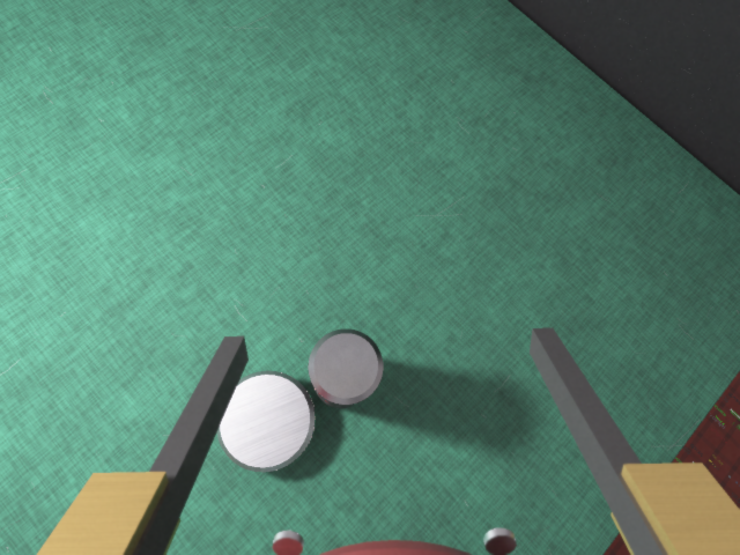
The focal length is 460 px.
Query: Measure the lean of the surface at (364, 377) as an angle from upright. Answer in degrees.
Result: 90 degrees
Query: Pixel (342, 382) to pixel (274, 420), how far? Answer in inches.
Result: 4.6 in
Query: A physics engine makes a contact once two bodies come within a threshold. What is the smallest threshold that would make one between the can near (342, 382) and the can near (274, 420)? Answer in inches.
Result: 0.3 in
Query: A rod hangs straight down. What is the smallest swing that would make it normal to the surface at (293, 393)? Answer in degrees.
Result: 1 degree
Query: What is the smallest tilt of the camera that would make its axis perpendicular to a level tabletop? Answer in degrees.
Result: 18 degrees
